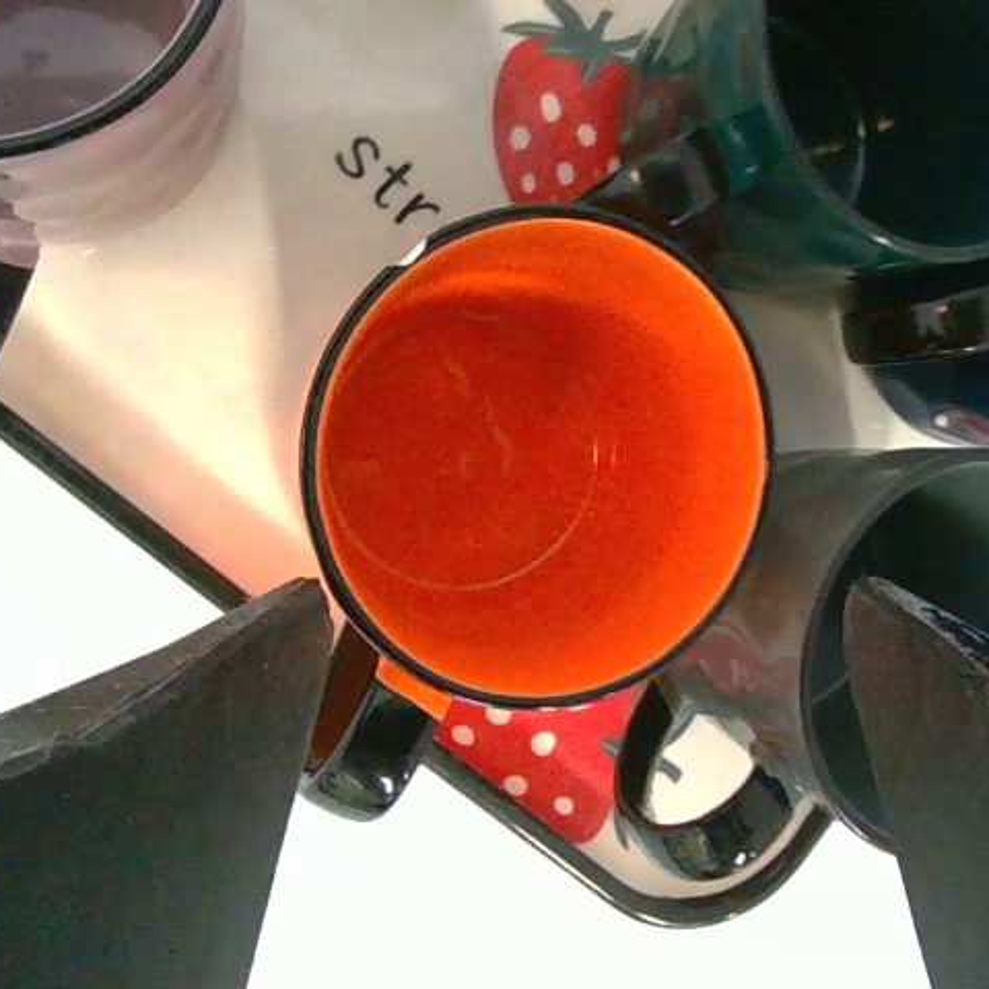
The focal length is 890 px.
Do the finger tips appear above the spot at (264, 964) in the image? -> Yes.
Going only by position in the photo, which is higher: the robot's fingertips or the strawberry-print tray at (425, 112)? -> The strawberry-print tray at (425, 112).
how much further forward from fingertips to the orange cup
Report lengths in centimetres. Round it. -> 9 centimetres.
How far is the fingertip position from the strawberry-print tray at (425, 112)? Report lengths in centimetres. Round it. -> 15 centimetres.
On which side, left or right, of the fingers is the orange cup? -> Left.
